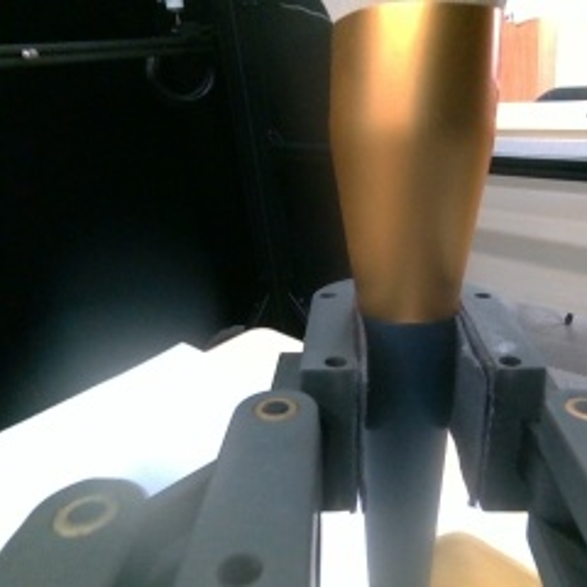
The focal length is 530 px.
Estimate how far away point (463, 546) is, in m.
0.192
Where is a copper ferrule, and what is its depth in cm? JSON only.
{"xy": [412, 47], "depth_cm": 7.1}
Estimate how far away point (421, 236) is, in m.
0.082
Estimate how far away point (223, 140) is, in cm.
144.9
